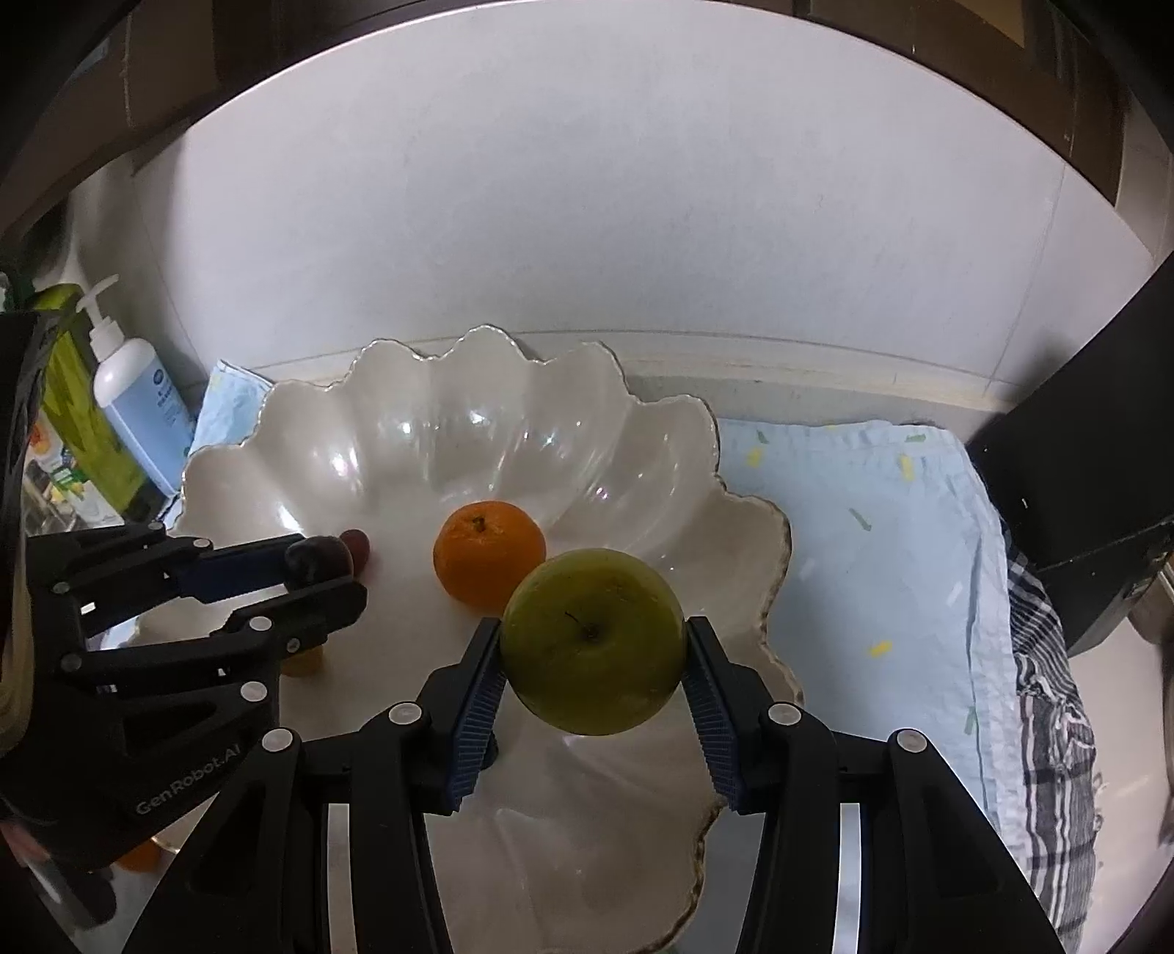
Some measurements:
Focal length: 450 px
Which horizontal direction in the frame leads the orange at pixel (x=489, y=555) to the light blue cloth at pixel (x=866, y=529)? Right
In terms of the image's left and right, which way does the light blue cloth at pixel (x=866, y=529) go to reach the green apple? Left
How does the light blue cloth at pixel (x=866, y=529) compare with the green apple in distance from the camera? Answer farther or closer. Farther
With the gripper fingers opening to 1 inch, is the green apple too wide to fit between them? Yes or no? Yes
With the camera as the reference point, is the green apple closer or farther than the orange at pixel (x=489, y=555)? Closer
